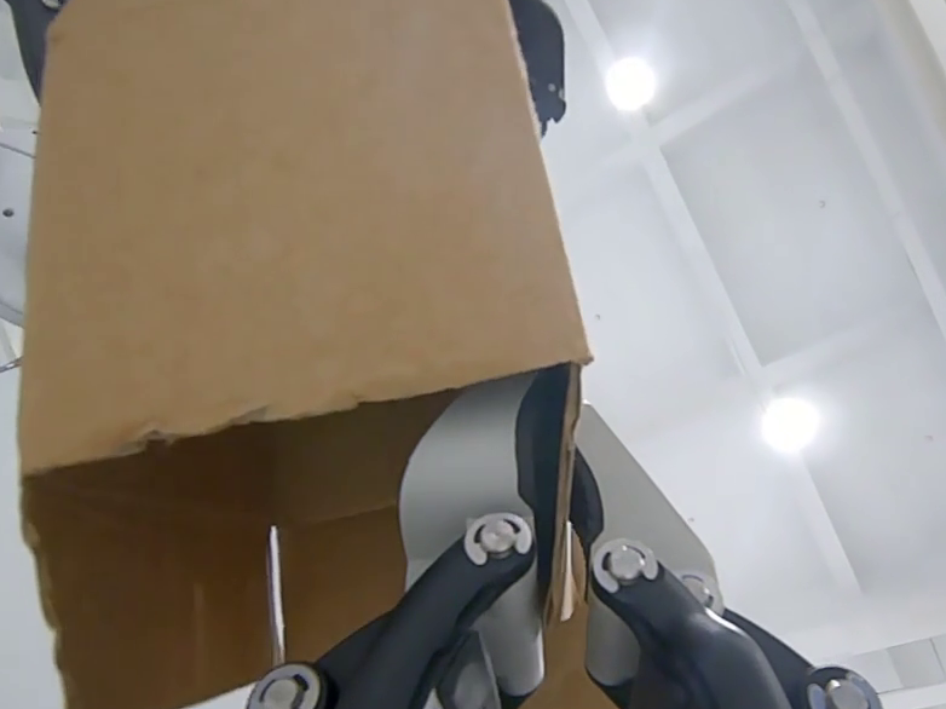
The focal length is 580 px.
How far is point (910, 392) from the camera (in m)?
4.453
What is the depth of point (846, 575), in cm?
480.3
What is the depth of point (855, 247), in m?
4.439
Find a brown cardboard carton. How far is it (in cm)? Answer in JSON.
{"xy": [293, 209], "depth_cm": 9.7}
